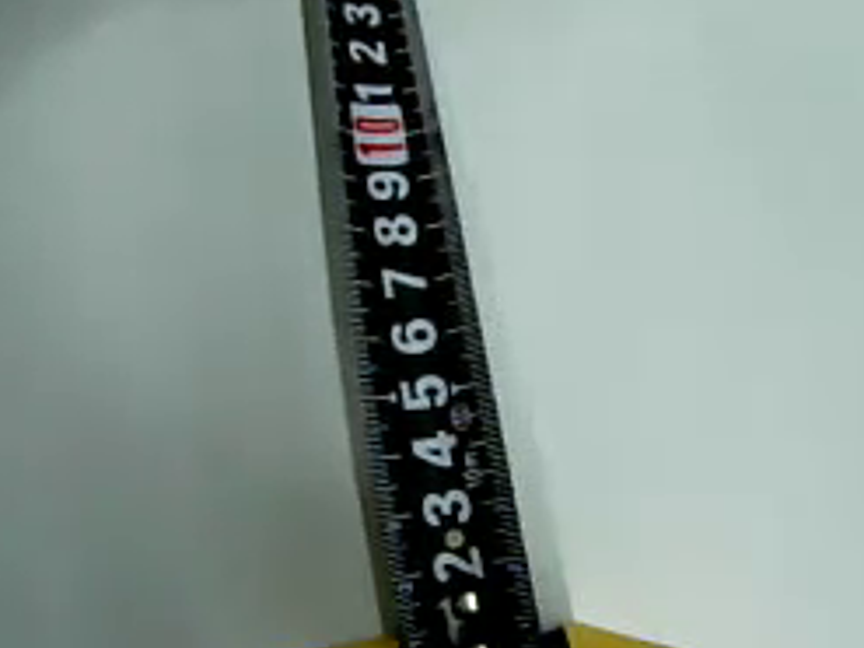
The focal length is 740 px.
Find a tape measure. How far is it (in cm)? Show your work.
Pixel: (421, 397)
Edge pixels: (332, 272), (462, 246)
Apparent size = sqrt((462 - 332)^2 + (272 - 246)^2) = 133 px
Real size: about 2.3 cm
Depth = focal length * real size / apparent size = 740 * 2.3 / 133 = 12.8 cm
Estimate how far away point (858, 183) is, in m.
0.15
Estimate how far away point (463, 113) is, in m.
0.15
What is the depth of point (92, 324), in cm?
13.9
